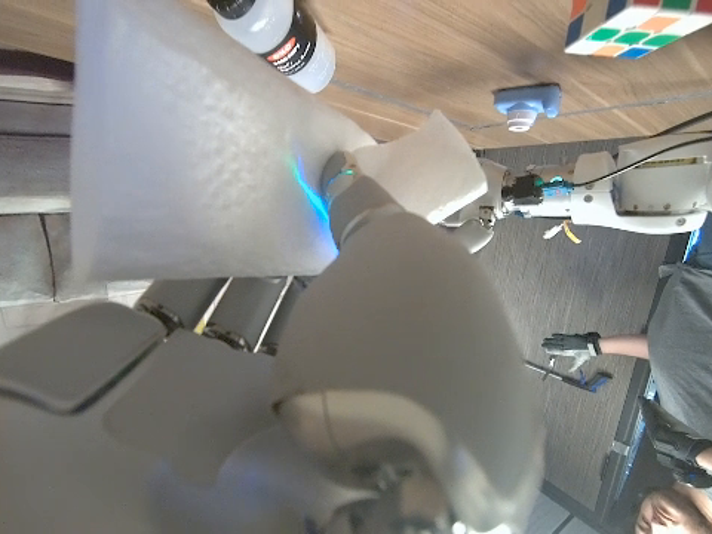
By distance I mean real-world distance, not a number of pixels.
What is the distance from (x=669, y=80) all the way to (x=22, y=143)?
3.092 ft

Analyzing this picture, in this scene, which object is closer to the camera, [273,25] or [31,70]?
[273,25]

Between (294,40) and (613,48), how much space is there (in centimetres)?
24.2

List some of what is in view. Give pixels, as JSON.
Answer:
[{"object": "paper towel", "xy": [195, 149]}]

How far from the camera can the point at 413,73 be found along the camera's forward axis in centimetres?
47.5

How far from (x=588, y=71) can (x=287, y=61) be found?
1.220ft

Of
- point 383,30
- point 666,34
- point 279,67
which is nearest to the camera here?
point 666,34

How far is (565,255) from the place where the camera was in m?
1.871

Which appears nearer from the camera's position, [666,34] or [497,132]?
[666,34]

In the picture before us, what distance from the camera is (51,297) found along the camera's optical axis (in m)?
0.558

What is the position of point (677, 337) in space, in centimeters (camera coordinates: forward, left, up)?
(111.1, -99.7, -20.6)

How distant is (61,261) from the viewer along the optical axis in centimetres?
56.1

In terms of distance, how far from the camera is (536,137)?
775mm

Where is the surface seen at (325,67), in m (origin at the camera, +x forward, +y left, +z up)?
(0.355, 0.034, 0.195)

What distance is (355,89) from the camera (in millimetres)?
560

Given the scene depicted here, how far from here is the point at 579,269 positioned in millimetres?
1845

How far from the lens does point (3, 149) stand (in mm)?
498

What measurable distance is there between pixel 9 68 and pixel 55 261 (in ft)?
0.950
